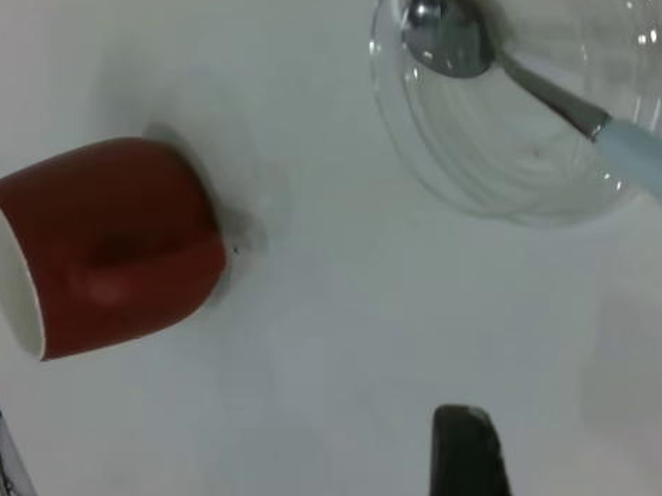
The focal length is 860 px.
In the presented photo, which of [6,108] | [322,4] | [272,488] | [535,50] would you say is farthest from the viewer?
[6,108]

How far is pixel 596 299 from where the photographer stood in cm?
23.6

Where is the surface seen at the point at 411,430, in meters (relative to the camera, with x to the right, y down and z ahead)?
(0.030, 0.068, 0.326)

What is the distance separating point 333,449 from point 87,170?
6.40 inches

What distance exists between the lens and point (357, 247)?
0.32m

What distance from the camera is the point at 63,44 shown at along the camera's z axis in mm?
481

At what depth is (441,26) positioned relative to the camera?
0.24 m

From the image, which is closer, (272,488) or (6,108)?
(272,488)

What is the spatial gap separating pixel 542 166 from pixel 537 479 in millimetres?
105

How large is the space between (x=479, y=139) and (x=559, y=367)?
0.232 feet

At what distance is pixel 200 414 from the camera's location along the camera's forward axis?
0.49 metres

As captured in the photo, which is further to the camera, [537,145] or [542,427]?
[542,427]

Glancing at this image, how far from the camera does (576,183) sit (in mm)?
229

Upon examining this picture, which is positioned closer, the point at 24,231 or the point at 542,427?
the point at 542,427

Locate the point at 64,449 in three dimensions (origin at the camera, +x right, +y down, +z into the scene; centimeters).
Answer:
(-23.9, 18.1, 77.7)

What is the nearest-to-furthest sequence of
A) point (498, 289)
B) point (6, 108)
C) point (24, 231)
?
point (498, 289) → point (24, 231) → point (6, 108)

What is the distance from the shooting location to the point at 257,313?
15.62 inches

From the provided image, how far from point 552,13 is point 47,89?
0.38m

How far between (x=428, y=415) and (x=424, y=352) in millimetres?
26

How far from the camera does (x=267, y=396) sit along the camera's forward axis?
0.41 meters

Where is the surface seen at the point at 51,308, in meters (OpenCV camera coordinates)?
(-0.114, 0.025, 0.351)

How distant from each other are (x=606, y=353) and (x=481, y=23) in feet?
0.32

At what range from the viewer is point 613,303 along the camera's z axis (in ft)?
0.76
